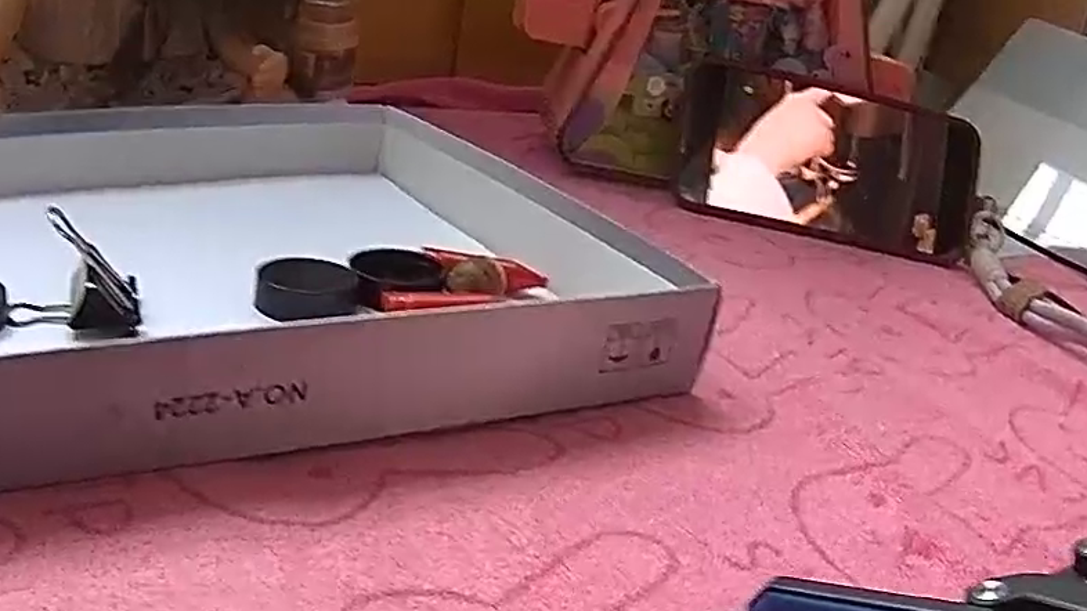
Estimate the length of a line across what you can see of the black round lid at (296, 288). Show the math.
Physical size: about 3.2 cm
Edges: (256, 288), (358, 288)
Size in pixels = 358 - 256 = 102 px
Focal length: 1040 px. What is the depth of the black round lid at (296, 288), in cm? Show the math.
Distance from the camera = focal length * physical size / size in pixels = 1040 * 3.2 / 102 = 32.6 cm
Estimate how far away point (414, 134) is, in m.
0.453
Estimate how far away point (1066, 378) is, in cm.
37.9
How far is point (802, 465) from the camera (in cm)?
28.3
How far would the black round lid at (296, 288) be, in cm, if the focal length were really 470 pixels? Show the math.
Distance from the camera = focal length * physical size / size in pixels = 470 * 3.2 / 102 = 14.7 cm
